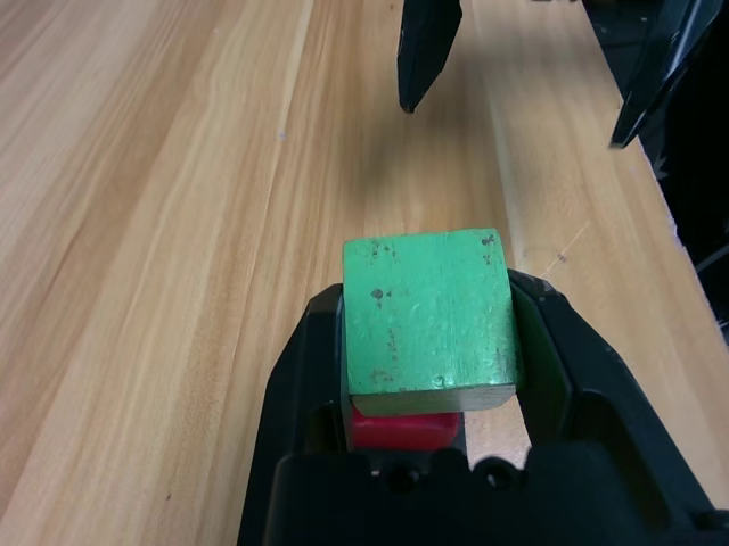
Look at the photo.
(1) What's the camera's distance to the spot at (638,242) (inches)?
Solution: 9.6
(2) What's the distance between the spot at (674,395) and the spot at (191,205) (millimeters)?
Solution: 264
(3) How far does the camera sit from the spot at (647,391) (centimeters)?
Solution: 19.9
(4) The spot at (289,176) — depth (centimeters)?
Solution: 27.4
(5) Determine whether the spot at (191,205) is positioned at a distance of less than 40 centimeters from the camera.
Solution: yes
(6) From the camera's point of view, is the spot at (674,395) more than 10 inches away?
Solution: no
